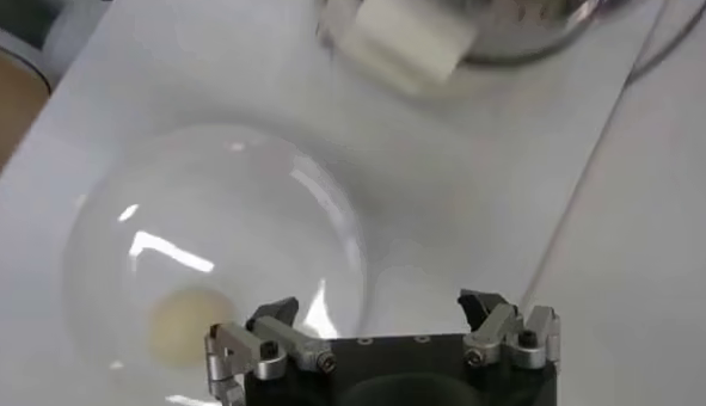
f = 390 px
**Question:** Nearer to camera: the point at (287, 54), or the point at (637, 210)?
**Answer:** The point at (287, 54).

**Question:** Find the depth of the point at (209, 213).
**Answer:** 43.6 centimetres.

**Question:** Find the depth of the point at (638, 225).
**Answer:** 54.5 centimetres.

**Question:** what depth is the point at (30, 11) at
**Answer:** 83.6 centimetres.

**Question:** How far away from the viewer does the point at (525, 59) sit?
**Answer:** 34.4 centimetres.

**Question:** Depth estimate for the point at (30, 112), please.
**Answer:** 104.6 centimetres.

